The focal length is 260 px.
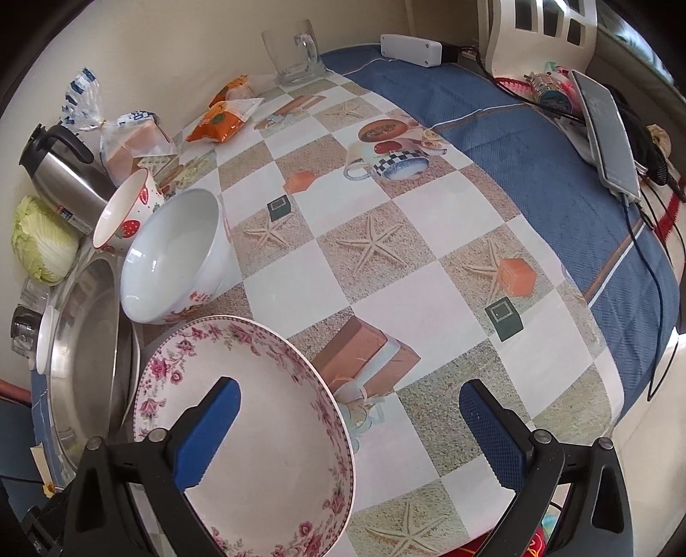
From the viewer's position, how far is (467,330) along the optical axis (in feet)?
0.489

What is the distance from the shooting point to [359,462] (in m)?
0.135

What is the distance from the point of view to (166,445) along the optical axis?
0.058 m

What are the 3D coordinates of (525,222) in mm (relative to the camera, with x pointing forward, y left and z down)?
(162, -136, -61)

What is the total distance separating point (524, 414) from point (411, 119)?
0.932ft

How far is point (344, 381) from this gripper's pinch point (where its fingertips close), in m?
0.028

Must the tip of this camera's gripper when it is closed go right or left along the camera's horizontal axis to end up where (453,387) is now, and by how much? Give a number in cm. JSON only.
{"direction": "right", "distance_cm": 6.1}

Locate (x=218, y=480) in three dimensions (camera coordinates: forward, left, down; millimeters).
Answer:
(140, 93, 128)

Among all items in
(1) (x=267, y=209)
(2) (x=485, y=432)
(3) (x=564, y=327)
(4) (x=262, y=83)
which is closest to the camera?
(2) (x=485, y=432)

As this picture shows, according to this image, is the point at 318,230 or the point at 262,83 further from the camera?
the point at 262,83

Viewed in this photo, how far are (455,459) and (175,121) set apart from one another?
648mm

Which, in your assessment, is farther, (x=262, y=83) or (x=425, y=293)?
(x=262, y=83)

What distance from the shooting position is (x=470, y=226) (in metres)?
0.170

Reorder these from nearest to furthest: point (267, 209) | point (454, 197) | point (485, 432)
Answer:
point (485, 432), point (454, 197), point (267, 209)

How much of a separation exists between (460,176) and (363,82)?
0.234 meters

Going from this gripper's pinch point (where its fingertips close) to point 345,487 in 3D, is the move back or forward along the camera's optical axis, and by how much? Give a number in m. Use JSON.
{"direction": "back", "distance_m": 0.020}

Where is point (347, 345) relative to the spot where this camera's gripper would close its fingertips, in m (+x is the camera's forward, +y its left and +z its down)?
(0.033, 0.001, -0.010)

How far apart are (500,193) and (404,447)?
197 mm

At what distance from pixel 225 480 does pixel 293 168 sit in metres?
0.274

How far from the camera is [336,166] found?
0.217 m

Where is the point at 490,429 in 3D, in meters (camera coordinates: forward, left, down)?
(0.075, -0.050, 0.045)

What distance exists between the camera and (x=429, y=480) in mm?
123

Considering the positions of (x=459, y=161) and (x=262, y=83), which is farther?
(x=262, y=83)

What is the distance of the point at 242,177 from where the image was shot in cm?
24.3

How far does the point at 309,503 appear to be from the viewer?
125mm

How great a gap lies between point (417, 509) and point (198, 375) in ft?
0.577

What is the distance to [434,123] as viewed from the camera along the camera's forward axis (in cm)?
21.6
